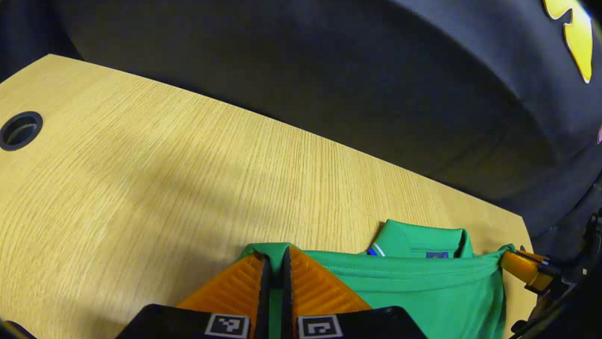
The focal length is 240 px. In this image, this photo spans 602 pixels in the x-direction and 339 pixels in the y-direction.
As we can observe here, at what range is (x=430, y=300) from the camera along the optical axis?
15.7 centimetres

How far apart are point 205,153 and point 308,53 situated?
13.5 cm

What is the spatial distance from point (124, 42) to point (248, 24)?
0.151 meters

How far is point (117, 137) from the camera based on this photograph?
0.150 metres

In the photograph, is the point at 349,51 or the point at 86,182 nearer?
the point at 86,182

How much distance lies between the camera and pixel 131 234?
111 millimetres

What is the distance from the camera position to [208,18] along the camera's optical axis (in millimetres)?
163

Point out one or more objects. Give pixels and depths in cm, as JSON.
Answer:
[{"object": "shirt", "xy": [443, 301], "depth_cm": 15.8}, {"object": "wooden table", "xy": [108, 197], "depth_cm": 11.7}]

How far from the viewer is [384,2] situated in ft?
0.471

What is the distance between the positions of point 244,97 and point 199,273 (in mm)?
196

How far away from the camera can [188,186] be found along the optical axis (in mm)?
154

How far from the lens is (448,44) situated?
16.3cm

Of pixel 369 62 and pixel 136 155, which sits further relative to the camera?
pixel 369 62

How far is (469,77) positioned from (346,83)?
138 mm

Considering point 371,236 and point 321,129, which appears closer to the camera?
point 371,236

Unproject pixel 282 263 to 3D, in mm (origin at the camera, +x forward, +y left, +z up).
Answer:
(130, 10, -63)

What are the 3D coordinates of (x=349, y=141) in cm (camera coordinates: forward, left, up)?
(27.4, -5.8, 3.6)

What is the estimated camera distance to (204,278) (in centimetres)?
11.6
